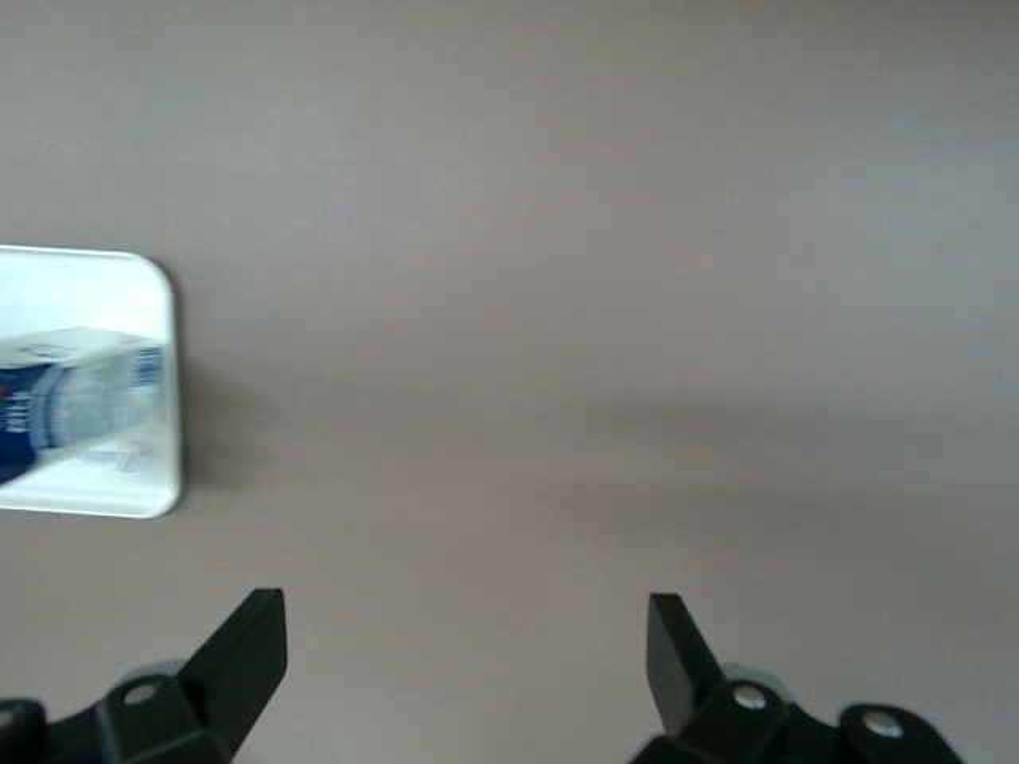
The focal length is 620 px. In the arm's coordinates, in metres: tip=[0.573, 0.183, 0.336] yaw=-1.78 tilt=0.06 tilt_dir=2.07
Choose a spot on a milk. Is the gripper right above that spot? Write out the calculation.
Milk: at (80, 406)
Where the gripper would land: (514, 394)
Gap right in the picture ≈ -0.294 m
Gap up in the picture ≈ 0.009 m
Picture right, in the arm's axes = (cos(yaw), sin(yaw)) = (cos(-1.78), sin(-1.78)) = (-0.208, -0.978)
Picture up, in the arm's axes = (-sin(yaw), cos(yaw)) = (0.978, -0.208)
Move = gap right × picture right + gap up × picture up = -0.294 × (-0.208, -0.978) + 0.009 × (0.978, -0.208) = (0.070, 0.286) m
New position = tip + move = (0.573, 0.183) + (0.070, 0.286) = (0.643, 0.469) m
Length of the move = √(0.070² + 0.286²) = 0.294 m
Lined up (within 0.02 m)? 0.294 ≥ 0.02, so no
